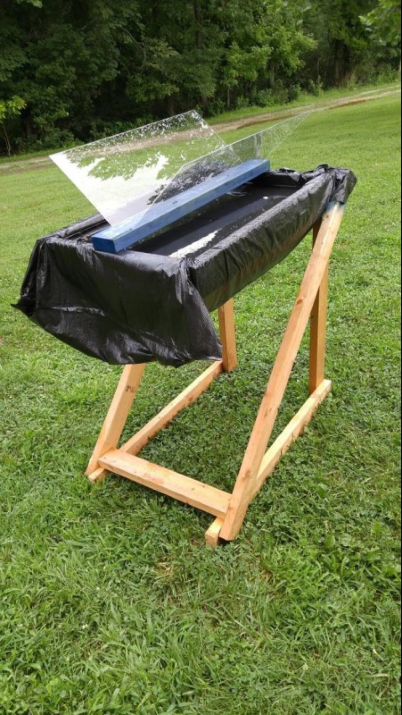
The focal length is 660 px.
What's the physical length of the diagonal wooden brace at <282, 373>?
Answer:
1.19 meters
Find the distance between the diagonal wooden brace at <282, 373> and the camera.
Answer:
2.20 meters
